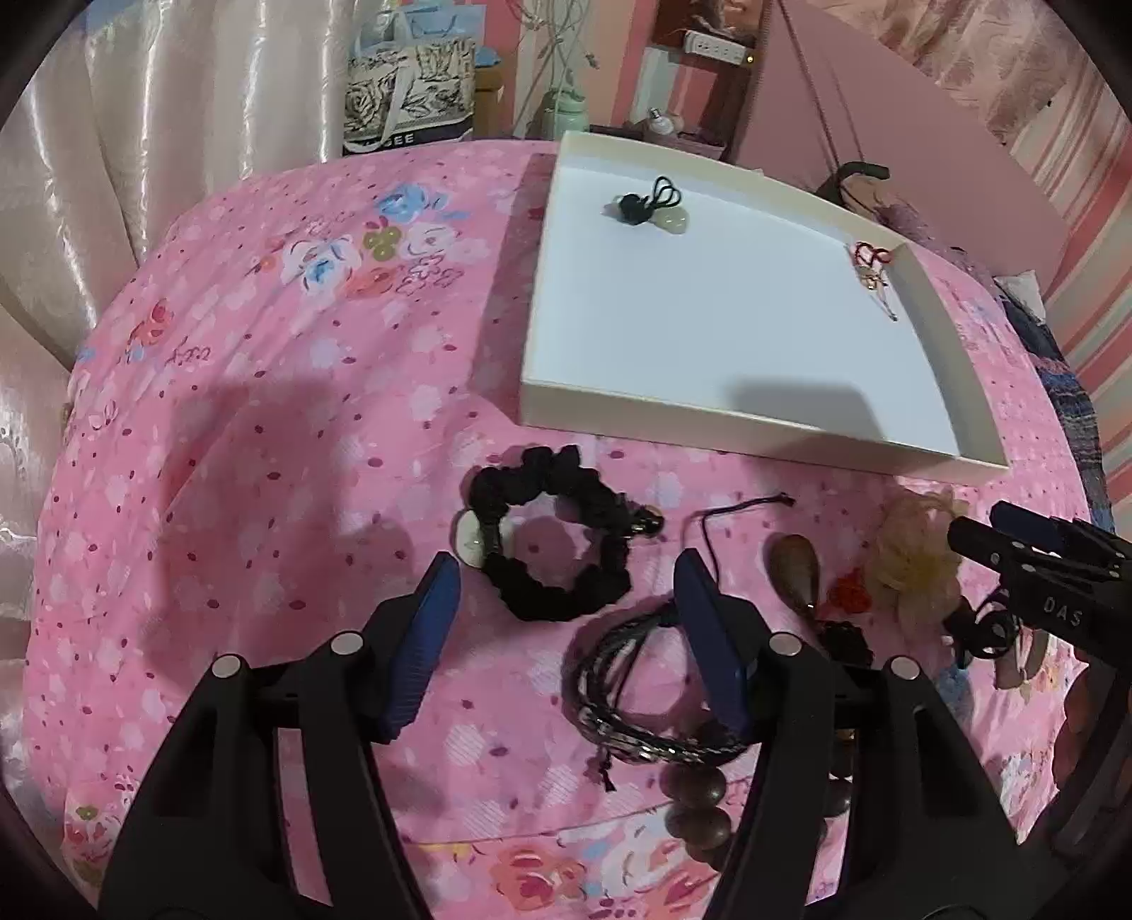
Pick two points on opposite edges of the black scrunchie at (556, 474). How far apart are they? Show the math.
Physical size ≈ 7.0 cm
Opposite edges: (478, 473), (622, 596)
Apparent size = √((622 − 478)² + (596 − 473)²) = 189 px
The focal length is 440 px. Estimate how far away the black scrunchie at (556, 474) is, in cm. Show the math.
Distance from the camera = focal length × physical size / apparent size = 440 × 7.0 / 189 = 16.3 cm
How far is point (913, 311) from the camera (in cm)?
27.7
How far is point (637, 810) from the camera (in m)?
0.12
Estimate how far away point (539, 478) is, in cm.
16.3
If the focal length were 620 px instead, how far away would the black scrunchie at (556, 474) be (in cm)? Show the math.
Distance from the camera = focal length × physical size / apparent size = 620 × 7.0 / 189 = 23.0 cm
